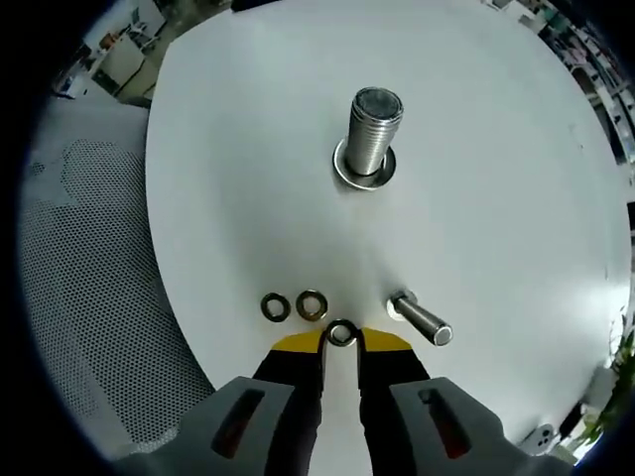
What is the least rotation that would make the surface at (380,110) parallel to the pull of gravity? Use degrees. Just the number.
83
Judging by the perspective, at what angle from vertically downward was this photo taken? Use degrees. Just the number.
6
